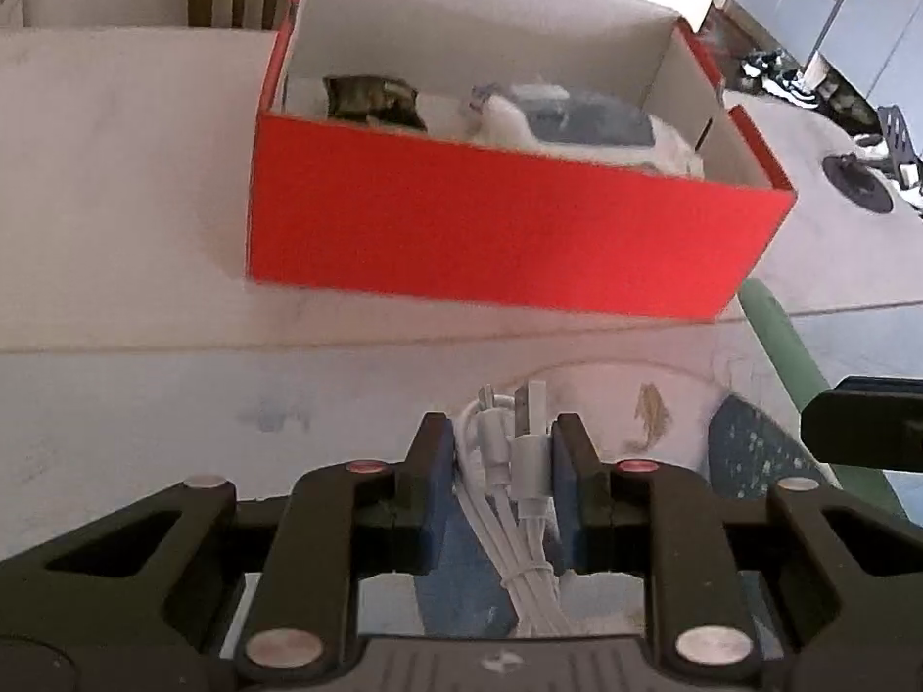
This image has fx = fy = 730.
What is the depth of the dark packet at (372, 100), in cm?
47.6
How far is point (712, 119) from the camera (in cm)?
45.8
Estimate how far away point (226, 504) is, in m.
0.090
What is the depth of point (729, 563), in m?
0.073
